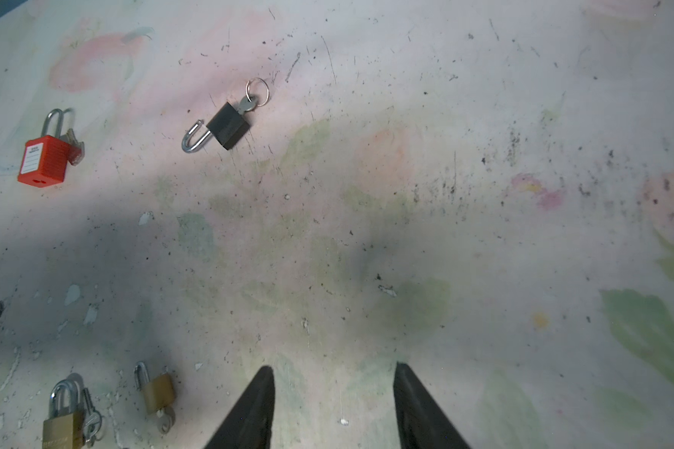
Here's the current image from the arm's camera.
How much reach is still needed along the approach axis to get level with the black padlock at [228, 125]? In millimetres, please.
Roughly 170 mm.

Work out how far left or right the red padlock at [44, 161] is from the claw. In millimetres, please.
301 mm left.

Shift needed to aim at the black padlock at [228, 125], excluding any forward motion? In millimetres, please.
83 mm left, 65 mm up.

How far forward until the jaws are level with the red padlock at [44, 161]? In millimetres, please.
Roughly 218 mm.

